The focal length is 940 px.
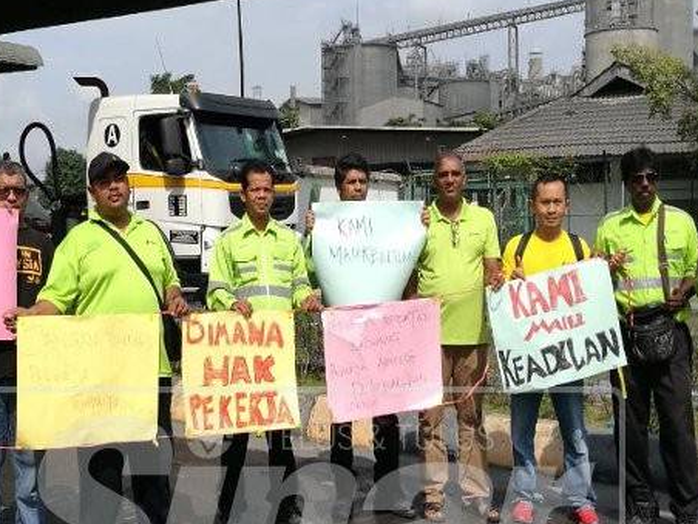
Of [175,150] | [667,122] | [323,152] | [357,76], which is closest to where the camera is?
[175,150]

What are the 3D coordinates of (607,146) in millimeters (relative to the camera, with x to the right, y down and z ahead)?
(6730, -3027, 24776)

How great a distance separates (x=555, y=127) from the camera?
2700 cm

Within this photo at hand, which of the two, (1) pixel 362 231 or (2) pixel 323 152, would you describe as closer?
(1) pixel 362 231

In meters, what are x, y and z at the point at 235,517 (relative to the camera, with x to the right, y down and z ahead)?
(-0.61, 1.36, 4.99)

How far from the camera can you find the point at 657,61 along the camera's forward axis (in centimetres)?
1996

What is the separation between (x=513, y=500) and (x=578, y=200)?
65.8 ft

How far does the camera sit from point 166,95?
1278cm

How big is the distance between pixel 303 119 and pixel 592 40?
1824 centimetres

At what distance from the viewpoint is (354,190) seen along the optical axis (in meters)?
5.23

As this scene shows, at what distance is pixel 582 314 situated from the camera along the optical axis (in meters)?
4.81

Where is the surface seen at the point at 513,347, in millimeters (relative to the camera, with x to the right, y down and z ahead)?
(851, 440, 4924)

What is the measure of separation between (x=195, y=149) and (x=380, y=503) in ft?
26.5

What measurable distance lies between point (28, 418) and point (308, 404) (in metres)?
3.25

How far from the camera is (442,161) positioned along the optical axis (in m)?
5.04

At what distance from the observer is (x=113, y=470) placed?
14.4ft

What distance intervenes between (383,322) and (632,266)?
1.31m

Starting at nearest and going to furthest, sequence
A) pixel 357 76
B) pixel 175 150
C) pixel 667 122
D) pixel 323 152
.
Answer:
pixel 175 150, pixel 667 122, pixel 323 152, pixel 357 76

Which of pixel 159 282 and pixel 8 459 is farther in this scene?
pixel 8 459

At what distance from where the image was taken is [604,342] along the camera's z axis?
4778mm

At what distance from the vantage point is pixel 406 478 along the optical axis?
5.76 meters

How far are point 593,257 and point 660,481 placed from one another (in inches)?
69.5

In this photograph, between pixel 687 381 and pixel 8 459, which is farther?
pixel 8 459
